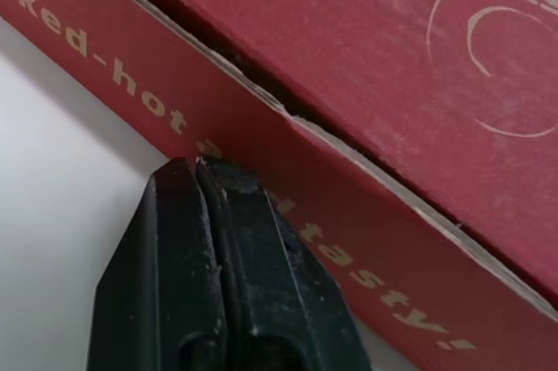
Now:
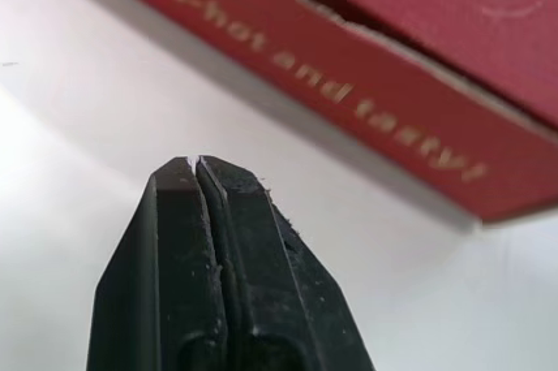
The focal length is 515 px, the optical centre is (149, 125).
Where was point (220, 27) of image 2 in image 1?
[133, 95]
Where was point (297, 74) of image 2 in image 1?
hidden
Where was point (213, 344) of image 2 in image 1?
on the gripper
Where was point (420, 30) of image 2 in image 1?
[394, 148]
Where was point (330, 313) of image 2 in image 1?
on the gripper
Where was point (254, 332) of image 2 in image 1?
on the gripper
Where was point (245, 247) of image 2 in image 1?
on the gripper
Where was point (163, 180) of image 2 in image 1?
on the gripper
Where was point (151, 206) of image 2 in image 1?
on the gripper
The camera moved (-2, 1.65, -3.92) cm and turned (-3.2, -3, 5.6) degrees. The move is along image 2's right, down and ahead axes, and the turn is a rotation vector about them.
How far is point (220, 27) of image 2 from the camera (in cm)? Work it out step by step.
In image 1: (133, 95)
Lens distortion: small
With the camera's turn undone = (133, 95) rotated by (3.2, 3, -5.6) degrees = (156, 66)
Disparity in x = 156 − 220 = -64 px
Pixels from centre = 156 − 149 = 7 px
Depth = (focal length × move right − pixels from centre × move ahead) / disparity = (515 × (-2) − 7 × (-3.92)) / (-64) = (-1030 − (-27.44)) / (-64) = -1002.56 / (-64) = 15.7 cm
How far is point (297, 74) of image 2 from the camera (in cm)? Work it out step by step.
In image 1: hidden, so can't triangulate
Estimated depth ≈ 14.4 cm
